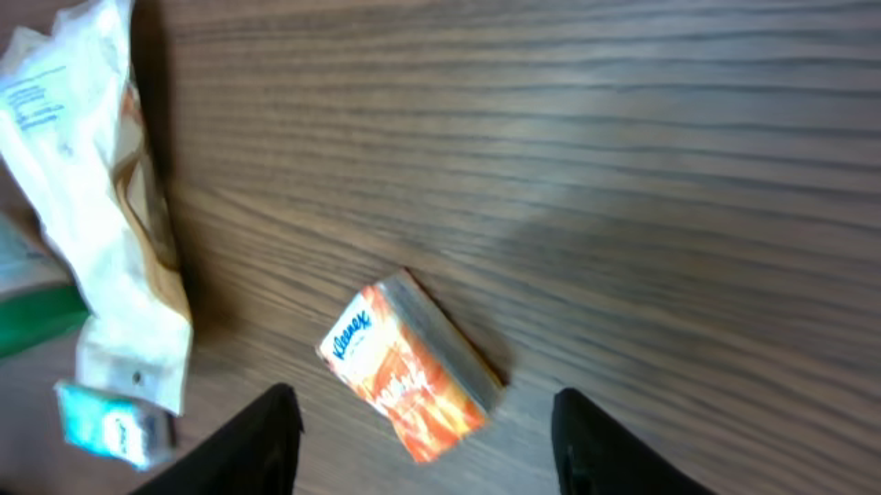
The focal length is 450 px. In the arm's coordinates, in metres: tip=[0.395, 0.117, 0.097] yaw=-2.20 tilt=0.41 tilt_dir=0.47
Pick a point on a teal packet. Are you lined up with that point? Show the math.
Teal packet: pixel (117, 426)
Going straight down, the gripper lands at: (524, 273)
Error right in the picture ≈ -0.251 m
Error up in the picture ≈ -0.128 m
Picture right, in the arm's axes = (cos(yaw), sin(yaw)) = (cos(-2.20), sin(-2.20)) = (-0.589, -0.808)
Picture up, in the arm's axes = (-sin(yaw), cos(yaw)) = (0.808, -0.589)
Move = error right × picture right + error up × picture up = -0.251 × (-0.589, -0.808) + (-0.128) × (0.808, -0.589) = (0.044, 0.278) m
Target = tip + move = (0.395, 0.117) + (0.044, 0.278) = (0.439, 0.395) m
Length of the move = √(0.044² + 0.278²) = 0.281 m
Lined up (within 0.02 m)? 0.281 ≥ 0.02, so no
